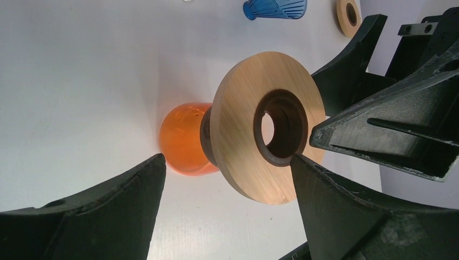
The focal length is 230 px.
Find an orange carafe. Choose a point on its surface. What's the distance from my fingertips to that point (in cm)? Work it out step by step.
Where the fingertips would meet: pixel (228, 158), depth ≈ 14.9 cm
Orange carafe: pixel (181, 147), depth ≈ 25.9 cm
Ahead = object depth − fingertip depth = 25.9 − 14.9 = 11.0 cm
Right of the fingertips ≈ -5.4 cm
Down from the fingertips ≈ 0.1 cm
Straight-line distance = √(ahead² + right² + down²) = √(11.0² + (-5.4)² + 0.1²) = 12.3 cm
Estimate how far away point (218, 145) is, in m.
0.15
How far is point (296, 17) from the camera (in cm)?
34.1
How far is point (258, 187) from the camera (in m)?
0.17
